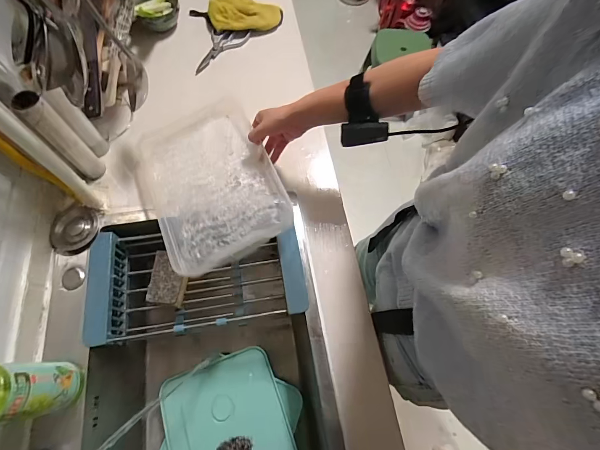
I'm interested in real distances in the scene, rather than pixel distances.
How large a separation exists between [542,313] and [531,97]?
0.156 meters

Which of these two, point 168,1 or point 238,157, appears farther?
point 168,1

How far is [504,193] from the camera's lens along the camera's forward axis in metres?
0.234

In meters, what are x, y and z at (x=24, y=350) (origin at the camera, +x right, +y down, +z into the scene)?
(-0.421, 0.191, 0.474)

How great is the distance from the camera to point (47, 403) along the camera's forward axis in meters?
0.409

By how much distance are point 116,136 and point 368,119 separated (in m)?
0.527

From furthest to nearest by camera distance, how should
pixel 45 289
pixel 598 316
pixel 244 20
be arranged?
pixel 244 20 > pixel 45 289 > pixel 598 316

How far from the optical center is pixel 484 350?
253 millimetres

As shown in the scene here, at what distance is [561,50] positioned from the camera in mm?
226

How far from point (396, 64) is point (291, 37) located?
1.722ft

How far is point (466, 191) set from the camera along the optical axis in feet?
0.860

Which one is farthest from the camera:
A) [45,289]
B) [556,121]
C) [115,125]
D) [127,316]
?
[115,125]

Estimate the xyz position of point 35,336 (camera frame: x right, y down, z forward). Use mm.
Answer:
(-422, 175, 494)

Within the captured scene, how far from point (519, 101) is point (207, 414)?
67.0 centimetres

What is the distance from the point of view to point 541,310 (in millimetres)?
213

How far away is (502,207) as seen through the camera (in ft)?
0.776

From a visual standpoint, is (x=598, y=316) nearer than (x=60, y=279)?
Yes

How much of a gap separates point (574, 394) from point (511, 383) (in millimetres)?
44

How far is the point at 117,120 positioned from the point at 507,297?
762mm

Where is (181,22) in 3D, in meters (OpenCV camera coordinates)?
(-0.308, -0.520, 0.781)

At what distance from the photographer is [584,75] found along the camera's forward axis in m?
0.207

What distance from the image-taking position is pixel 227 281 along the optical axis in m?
0.636

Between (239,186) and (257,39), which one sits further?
(257,39)
